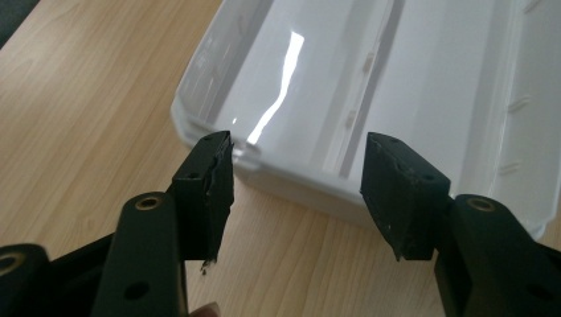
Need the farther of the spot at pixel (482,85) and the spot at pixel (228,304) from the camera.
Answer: The spot at pixel (482,85) is deeper.
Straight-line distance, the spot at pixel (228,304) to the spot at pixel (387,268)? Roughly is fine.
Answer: I'd say 13 cm.
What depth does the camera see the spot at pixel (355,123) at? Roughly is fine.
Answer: 27 cm, roughly.
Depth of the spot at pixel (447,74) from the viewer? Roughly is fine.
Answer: It's about 28 cm away.
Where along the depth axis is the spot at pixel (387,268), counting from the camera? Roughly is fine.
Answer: Roughly 23 cm.
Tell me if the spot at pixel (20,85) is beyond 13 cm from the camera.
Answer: Yep
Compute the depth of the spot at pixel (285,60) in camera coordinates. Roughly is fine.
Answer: Somewhere near 29 cm.
